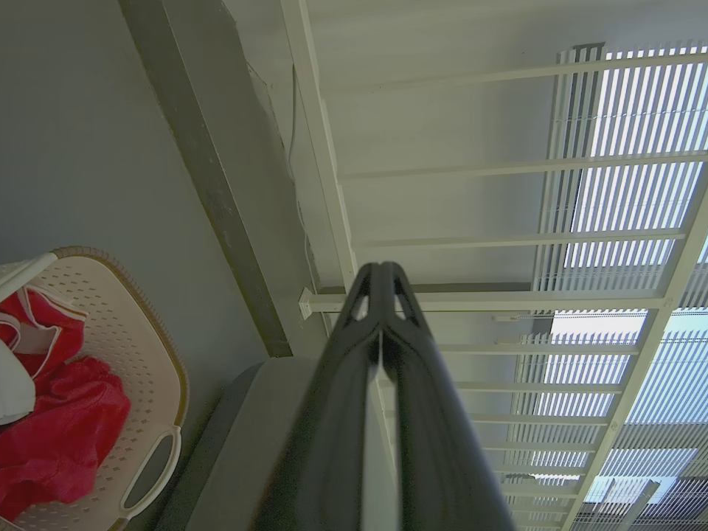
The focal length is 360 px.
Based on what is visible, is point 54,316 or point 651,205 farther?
point 651,205

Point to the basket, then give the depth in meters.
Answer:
(139, 332), 0.460 meters

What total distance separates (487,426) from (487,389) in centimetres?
24.0

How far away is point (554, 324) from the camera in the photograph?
1084 millimetres

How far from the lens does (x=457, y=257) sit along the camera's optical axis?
1111mm

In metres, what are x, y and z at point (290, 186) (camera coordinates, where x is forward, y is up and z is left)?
(1.022, 0.224, 0.177)

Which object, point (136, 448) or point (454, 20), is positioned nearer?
point (136, 448)

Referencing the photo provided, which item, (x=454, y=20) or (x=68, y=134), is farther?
(x=454, y=20)

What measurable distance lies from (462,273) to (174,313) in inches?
32.28

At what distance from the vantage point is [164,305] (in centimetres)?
64.3

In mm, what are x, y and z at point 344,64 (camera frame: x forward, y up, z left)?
(834, 475, 21)

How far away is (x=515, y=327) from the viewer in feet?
3.74

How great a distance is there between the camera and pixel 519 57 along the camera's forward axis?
78.3 centimetres

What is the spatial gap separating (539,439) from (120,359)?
1.44m

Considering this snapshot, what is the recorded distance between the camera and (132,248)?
58.2 cm

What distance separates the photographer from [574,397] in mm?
1213

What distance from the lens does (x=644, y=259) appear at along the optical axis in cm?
92.6

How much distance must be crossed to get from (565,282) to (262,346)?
34.15 inches
